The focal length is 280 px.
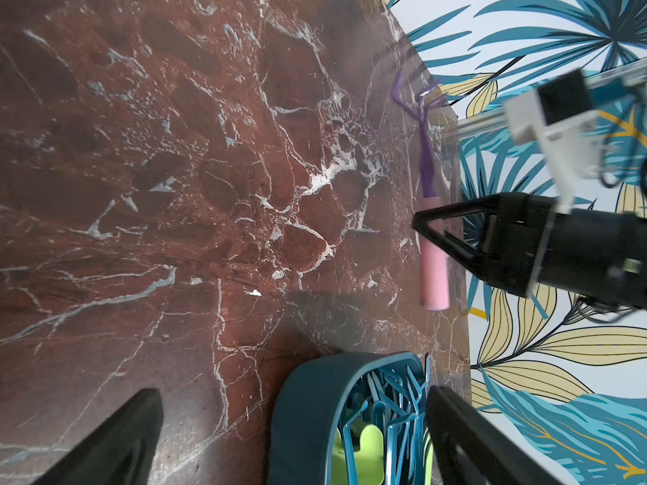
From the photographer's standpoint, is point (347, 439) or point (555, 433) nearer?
point (347, 439)

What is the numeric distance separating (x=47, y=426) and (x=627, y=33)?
2.892ft

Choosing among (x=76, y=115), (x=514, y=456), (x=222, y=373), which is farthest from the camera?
(x=222, y=373)

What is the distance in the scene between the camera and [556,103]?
213 millimetres

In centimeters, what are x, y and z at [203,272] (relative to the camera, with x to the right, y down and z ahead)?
(-7.9, 1.8, 17.6)

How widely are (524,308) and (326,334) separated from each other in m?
0.608

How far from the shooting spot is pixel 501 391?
0.695 meters

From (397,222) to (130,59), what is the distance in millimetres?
355

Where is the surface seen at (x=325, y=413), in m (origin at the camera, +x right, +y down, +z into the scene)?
(0.000, 0.098, 0.174)

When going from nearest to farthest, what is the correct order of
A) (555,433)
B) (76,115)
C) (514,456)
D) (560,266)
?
(514,456), (76,115), (560,266), (555,433)

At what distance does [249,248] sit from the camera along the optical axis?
0.676 ft

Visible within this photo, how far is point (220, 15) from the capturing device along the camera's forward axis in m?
0.198

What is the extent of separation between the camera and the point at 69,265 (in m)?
0.121

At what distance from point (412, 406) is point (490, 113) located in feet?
2.443

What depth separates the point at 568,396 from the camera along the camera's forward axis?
62.8 cm

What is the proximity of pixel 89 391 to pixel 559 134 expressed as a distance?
12.76 inches

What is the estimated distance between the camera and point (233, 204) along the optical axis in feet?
0.648

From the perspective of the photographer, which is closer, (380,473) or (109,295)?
(109,295)

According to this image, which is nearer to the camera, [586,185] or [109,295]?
[109,295]

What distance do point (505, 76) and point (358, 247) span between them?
555mm

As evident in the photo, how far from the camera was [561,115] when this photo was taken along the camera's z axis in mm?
211

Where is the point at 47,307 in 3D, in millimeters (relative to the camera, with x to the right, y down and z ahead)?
(-125, 28, 114)

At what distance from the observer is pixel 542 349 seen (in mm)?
660
